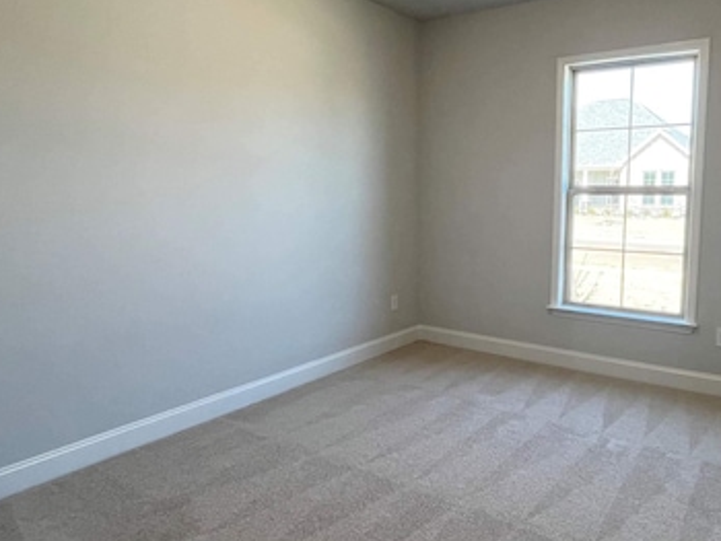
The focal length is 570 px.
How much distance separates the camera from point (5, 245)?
2.53 m

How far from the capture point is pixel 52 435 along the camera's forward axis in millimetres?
2727

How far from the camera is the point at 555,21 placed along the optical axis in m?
3.72

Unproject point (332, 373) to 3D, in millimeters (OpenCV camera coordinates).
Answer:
(-166, 703, 3980)

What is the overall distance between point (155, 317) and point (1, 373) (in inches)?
26.6

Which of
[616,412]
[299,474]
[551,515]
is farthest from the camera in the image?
[616,412]

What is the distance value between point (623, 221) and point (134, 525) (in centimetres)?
324

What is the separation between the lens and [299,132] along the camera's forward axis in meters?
3.64

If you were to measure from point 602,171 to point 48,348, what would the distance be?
336 cm

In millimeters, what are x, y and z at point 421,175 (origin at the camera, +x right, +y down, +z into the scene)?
(522, -785, 4618)

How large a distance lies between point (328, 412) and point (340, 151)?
5.74 feet

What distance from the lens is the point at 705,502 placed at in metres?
2.21

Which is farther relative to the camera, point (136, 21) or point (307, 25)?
point (307, 25)

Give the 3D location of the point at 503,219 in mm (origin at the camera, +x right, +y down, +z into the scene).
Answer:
(1097, -392, 4168)

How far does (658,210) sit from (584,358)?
3.74 feet

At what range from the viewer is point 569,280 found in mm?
3981

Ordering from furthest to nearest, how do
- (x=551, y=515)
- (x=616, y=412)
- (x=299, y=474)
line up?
(x=616, y=412)
(x=299, y=474)
(x=551, y=515)

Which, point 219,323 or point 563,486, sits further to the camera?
point 219,323

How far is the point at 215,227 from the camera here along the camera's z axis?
3247mm

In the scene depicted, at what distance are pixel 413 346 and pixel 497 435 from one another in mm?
1730

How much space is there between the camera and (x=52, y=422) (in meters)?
2.72

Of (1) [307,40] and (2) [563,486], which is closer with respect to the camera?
(2) [563,486]

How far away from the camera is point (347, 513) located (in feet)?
7.56
